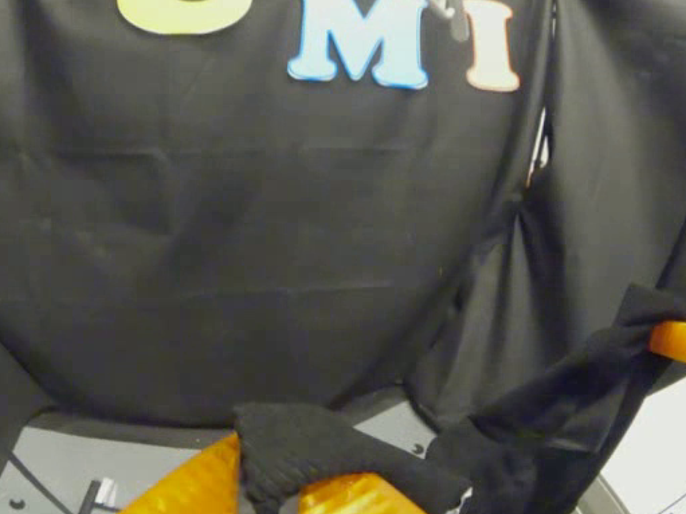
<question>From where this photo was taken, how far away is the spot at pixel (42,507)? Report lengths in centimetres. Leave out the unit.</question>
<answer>71.7</answer>
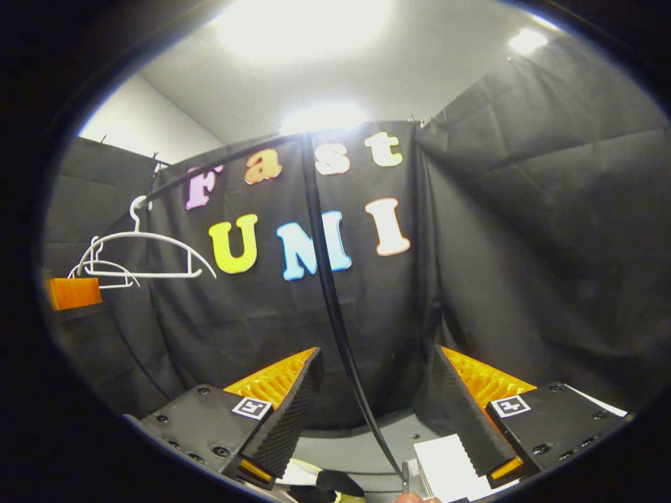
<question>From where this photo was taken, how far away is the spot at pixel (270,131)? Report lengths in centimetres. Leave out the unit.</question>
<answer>279.7</answer>
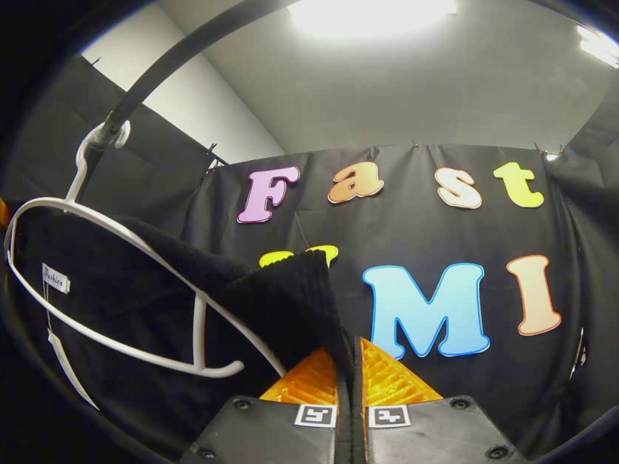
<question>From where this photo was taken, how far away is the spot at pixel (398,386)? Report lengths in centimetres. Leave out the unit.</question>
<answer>7.5</answer>
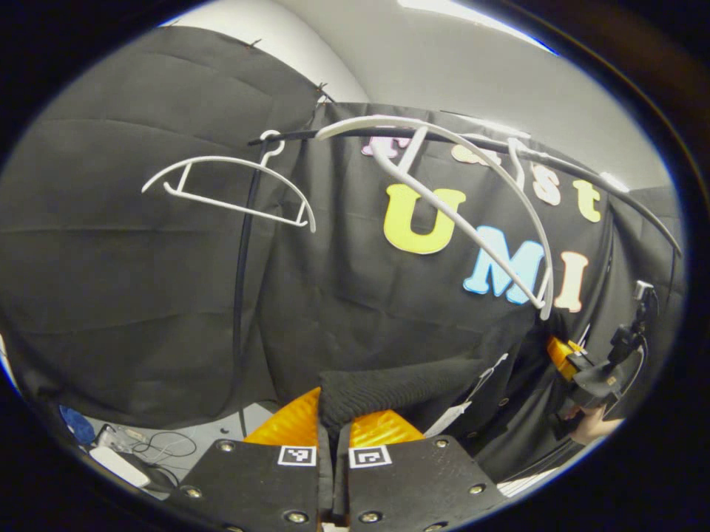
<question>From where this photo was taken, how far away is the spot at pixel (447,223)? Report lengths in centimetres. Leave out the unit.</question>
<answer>88.8</answer>
